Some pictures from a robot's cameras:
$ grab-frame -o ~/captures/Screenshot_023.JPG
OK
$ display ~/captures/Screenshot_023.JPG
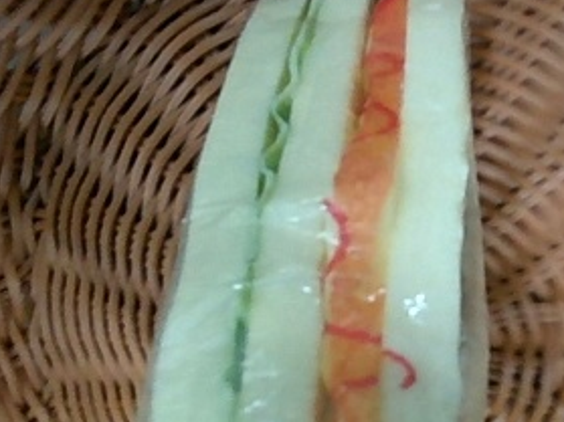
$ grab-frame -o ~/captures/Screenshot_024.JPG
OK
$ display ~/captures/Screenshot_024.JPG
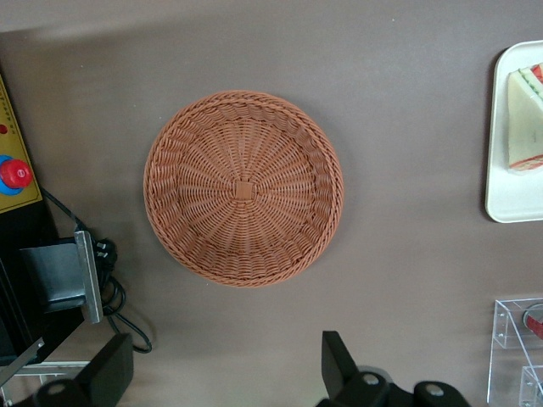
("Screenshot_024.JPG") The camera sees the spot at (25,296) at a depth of 477 mm.
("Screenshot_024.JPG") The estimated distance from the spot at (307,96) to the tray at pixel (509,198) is 360 mm.
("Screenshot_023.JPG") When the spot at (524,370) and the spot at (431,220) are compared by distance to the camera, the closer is the spot at (431,220).
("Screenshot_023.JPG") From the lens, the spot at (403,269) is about 119 mm away.
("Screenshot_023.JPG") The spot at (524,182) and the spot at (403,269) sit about 78 mm from each other.
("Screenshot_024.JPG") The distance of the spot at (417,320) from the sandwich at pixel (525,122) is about 359 mm.
